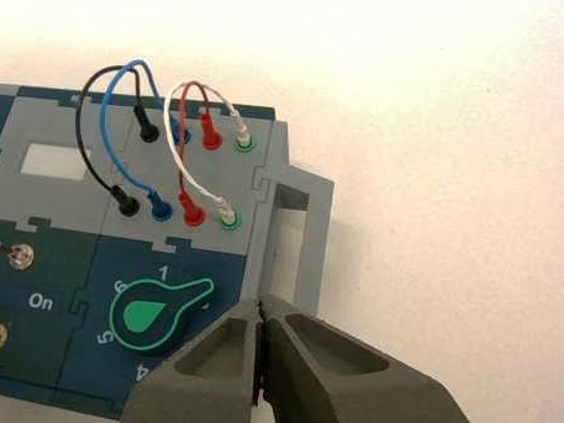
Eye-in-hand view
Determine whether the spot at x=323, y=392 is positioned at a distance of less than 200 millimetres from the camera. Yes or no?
yes

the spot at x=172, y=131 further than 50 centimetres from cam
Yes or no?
no

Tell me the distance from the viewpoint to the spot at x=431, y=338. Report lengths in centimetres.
Somewhere near 38.7 centimetres.

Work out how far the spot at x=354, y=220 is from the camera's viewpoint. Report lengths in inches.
Approximately 16.7 inches.

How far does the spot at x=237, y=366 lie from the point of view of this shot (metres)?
It's 0.093 metres away.

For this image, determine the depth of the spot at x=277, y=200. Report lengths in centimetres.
Depth: 34.8 centimetres.

